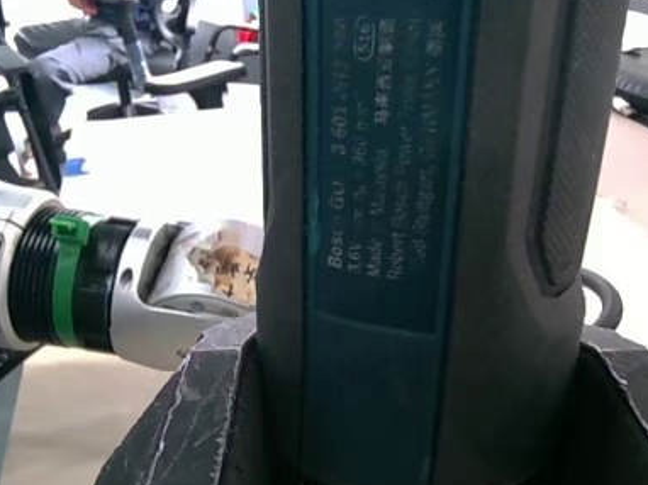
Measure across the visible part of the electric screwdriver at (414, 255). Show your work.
True span ≈ 3.2 cm
Edge pixels: (263, 255), (581, 257)
Span in pixels = √((581 − 263)² + (257 − 255)²) = 318 px
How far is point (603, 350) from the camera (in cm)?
7.7
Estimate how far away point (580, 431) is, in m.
0.078
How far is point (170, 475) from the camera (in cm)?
6.1
